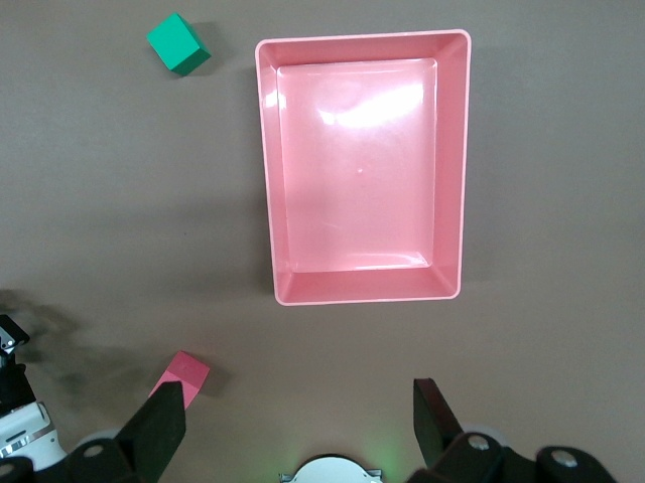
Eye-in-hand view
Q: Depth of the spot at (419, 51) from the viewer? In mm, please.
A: It's 493mm away.
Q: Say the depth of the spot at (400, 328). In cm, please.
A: About 62.8cm from the camera.
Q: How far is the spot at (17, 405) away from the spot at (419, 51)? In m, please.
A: Around 0.698m, point to point.
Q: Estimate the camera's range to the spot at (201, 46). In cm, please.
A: It's 48.3cm away.
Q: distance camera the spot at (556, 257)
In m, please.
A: Its depth is about 0.592m.
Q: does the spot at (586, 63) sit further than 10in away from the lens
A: Yep.
